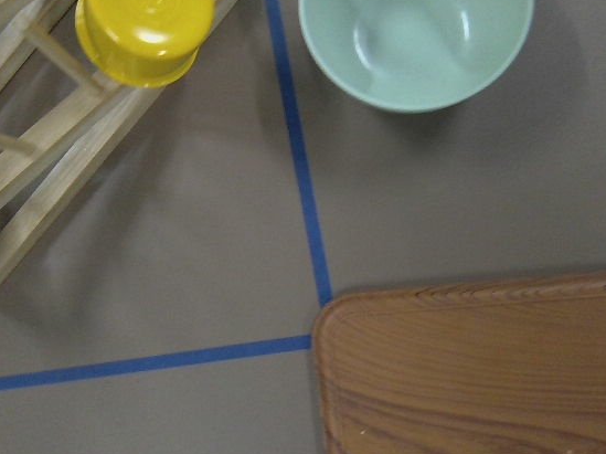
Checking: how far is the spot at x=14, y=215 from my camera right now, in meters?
0.380 m.

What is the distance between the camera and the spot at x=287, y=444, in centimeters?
34.4 cm.

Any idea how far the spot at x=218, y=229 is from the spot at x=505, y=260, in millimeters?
194 mm.

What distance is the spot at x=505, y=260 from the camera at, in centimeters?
33.6 cm.

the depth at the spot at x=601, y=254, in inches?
13.0 in.

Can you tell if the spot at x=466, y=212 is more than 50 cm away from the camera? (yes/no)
No.

